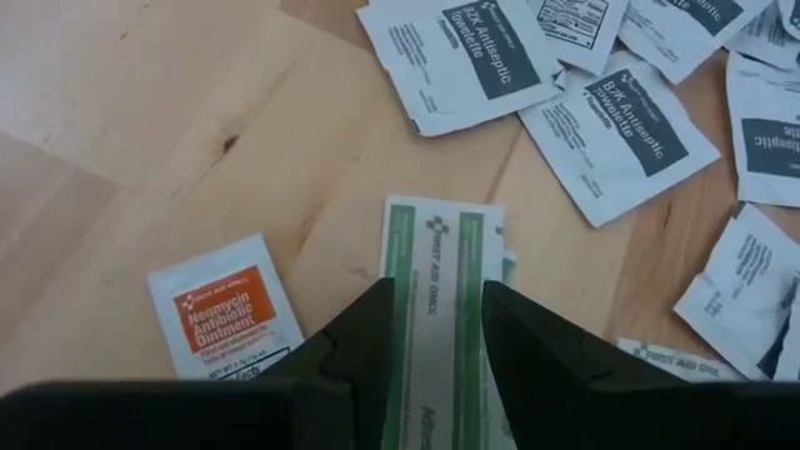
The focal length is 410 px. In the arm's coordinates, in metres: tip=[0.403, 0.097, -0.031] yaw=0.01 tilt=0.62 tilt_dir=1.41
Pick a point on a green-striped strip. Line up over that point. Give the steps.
Green-striped strip: at (435, 300)
Where the gripper would land: (436, 296)
Gap right in the image ~ 0.000 m
Gap up in the image ~ -0.002 m
Image right, in the arm's axes = (cos(yaw), sin(yaw)) = (cos(0.01), sin(0.01)) = (1.000, 0.010)
Image up, in the arm's axes = (-sin(yaw), cos(yaw)) = (-0.010, 1.000)
Move = gap right * image right + gap up * image up = 0.000 * (1.000, 0.010) + (-0.002) * (-0.010, 1.000) = (0.000, -0.002) m
New position = tip + move = (0.403, 0.097) + (0.000, -0.002) = (0.403, 0.095) m
Distance to move = sqrt(0.000**2 + (-0.002)**2) = 0.002 m
Lined up already (within 0.02 m)? 0.002 < 0.02, so yes
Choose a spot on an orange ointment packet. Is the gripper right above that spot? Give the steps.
Orange ointment packet: at (224, 311)
Where the gripper would land: (436, 296)
Gap right in the image ~ -0.057 m
Gap up in the image ~ -0.005 m
Image right, in the arm's axes = (cos(yaw), sin(yaw)) = (cos(0.01), sin(0.01)) = (1.000, 0.010)
Image up, in the arm's axes = (-sin(yaw), cos(yaw)) = (-0.010, 1.000)
Move = gap right * image right + gap up * image up = -0.057 * (1.000, 0.010) + (-0.005) * (-0.010, 1.000) = (-0.057, -0.006) m
New position = tip + move = (0.403, 0.097) + (-0.057, -0.006) = (0.346, 0.091) m
Distance to move = sqrt((-0.057)**2 + (-0.006)**2) = 0.057 m
Lined up (within 0.02 m)? 0.057 >= 0.02, so no
